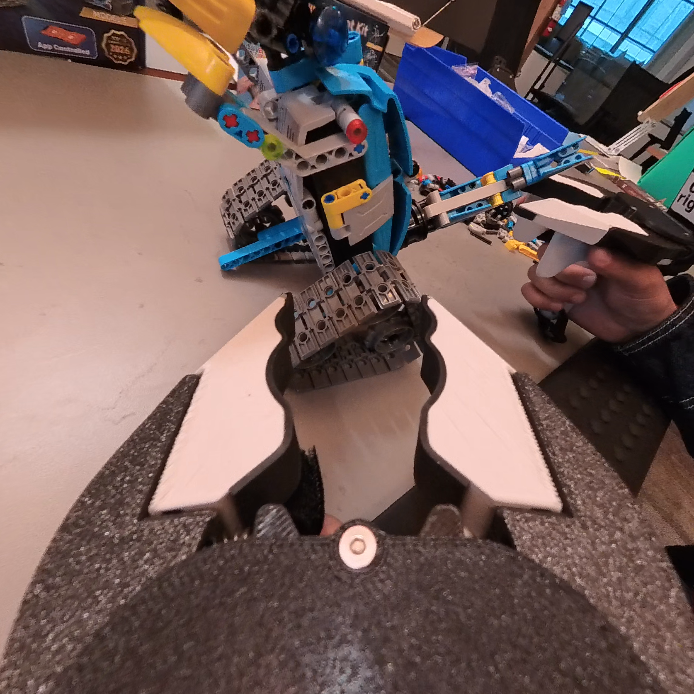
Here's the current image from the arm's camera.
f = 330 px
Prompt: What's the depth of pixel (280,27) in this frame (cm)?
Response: Around 10.2 cm.

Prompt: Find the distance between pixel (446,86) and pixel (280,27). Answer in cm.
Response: Around 57.6 cm.

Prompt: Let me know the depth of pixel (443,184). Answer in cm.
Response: Around 46.8 cm.

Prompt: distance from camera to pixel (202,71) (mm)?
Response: Around 90 mm.

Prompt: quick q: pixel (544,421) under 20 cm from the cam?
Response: Yes.

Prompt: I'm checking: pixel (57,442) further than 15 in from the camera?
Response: No.

